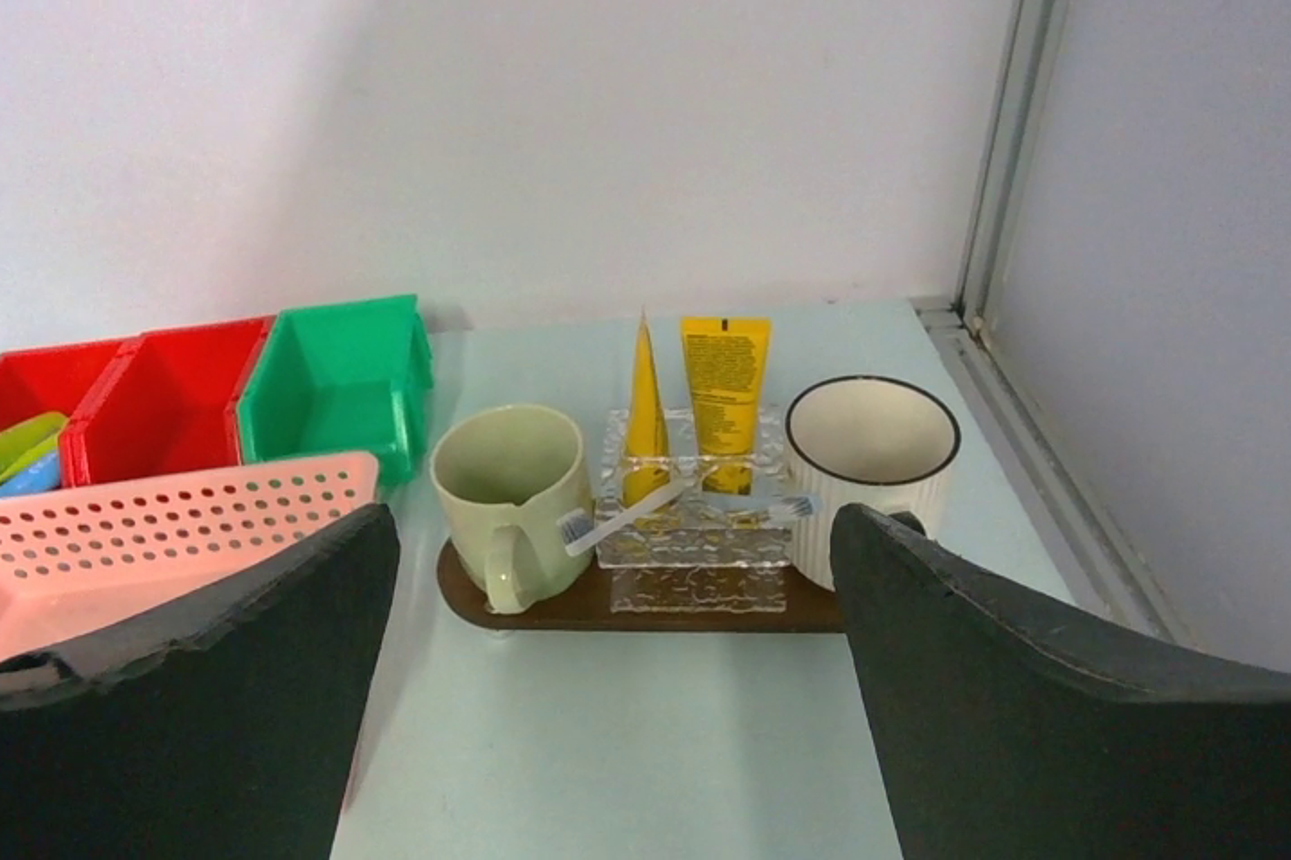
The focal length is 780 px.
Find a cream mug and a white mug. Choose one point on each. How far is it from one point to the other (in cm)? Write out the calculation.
Cream mug: pixel (508, 456), depth ≈ 47.5 cm
White mug: pixel (874, 432), depth ≈ 44.5 cm
Offset in the image plane ≈ 21.5 cm
Depth offset = 47.5 − 44.5 = 3.0 cm
Straight-line distance = √(offset in the image plane² + depth offset²) = √(21.5² + 3.0²) = 21.7 cm
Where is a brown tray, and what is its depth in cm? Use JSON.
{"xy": [577, 612], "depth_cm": 45.5}
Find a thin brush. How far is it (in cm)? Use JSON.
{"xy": [656, 499], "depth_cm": 40.7}
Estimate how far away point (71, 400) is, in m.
0.68
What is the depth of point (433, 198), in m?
0.71
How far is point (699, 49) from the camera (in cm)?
63.6
